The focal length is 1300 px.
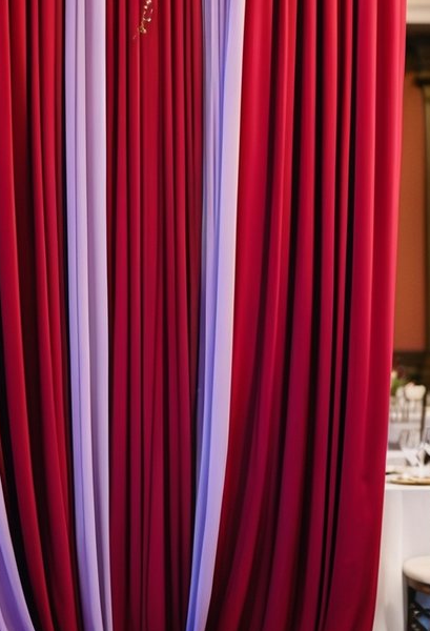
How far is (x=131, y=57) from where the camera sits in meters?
4.83

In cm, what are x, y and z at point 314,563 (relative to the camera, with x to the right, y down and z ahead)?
(36, 90, 487)

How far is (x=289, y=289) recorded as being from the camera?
16.2 ft

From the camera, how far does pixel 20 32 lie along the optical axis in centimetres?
474

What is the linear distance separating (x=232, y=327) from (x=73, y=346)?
23.4 inches

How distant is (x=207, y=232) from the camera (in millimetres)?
4895

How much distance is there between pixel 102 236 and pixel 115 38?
0.76 meters

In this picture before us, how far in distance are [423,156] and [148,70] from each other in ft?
24.5

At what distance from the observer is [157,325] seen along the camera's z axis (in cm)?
490

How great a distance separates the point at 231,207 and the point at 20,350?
3.06 ft

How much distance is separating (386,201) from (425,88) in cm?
727

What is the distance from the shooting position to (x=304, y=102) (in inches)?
191

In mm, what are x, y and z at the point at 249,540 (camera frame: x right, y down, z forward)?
(125, 817, 4859)

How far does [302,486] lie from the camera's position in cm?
491

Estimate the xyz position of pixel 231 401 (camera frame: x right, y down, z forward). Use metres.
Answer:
(0.06, 0.31, 4.86)

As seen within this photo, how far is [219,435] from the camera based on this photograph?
4.76m

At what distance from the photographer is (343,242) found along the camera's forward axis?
16.1ft

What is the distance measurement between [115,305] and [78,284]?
180 mm
